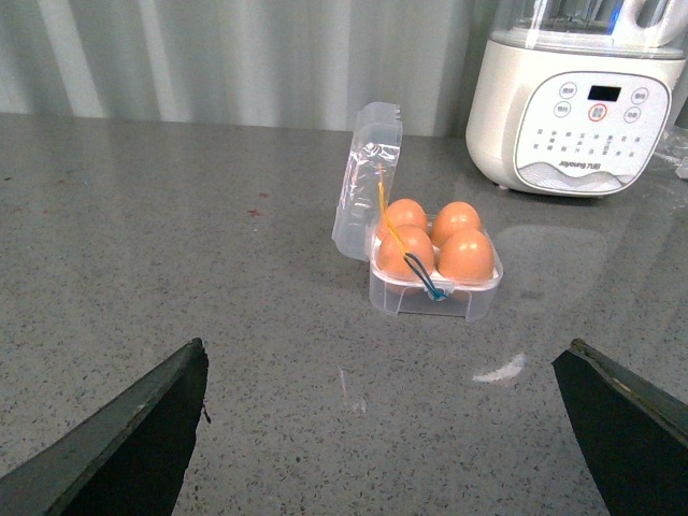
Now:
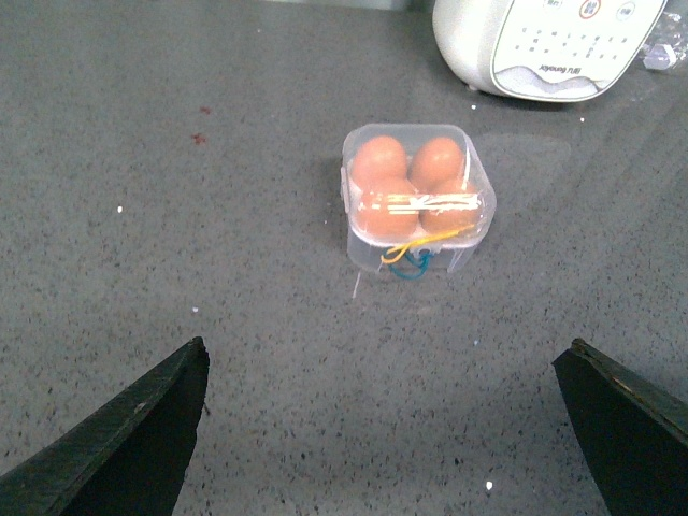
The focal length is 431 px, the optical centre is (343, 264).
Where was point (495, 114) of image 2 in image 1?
[523, 206]
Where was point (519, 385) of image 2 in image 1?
[537, 423]
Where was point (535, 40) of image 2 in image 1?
[552, 139]
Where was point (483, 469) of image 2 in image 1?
[490, 498]
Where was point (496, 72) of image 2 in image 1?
[519, 168]
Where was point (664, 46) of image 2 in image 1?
out of view
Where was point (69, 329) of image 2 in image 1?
[114, 334]
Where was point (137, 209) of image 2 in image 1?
[192, 256]
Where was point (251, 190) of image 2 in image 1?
[290, 249]
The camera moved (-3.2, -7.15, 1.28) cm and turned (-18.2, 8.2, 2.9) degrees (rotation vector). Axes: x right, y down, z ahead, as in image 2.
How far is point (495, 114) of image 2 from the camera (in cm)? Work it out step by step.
In image 1: (523, 206)
Lens distortion: small
With the camera's turn undone = (523, 206) rotated by (18.2, -8.2, -2.9) degrees = (461, 54)
Shift in y = 54 - 114 = -60 px
Pixels from centre = 54 - 264 = -210 px
Depth = (focal length * move down - pixels from centre * move ahead) / shift = (431 * (-7.15) - (-210) * 1.28) / (-60) = (-3081.65 - (-268.8)) / (-60) = -2812.85 / (-60) = 46.9 cm
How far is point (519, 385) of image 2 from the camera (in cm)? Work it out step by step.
In image 1: (537, 423)
Lens distortion: small
With the camera's turn undone = (537, 423) rotated by (18.2, -8.2, -2.9) degrees = (462, 268)
Shift in y = 268 - 385 = -117 px
Pixels from centre = 268 - 264 = 4 px
Depth = (focal length * move down - pixels from centre * move ahead) / shift = (431 * (-7.15) - 4 * 1.28) / (-117) = (-3081.65 - 5.12) / (-117) = -3086.77 / (-117) = 26.4 cm
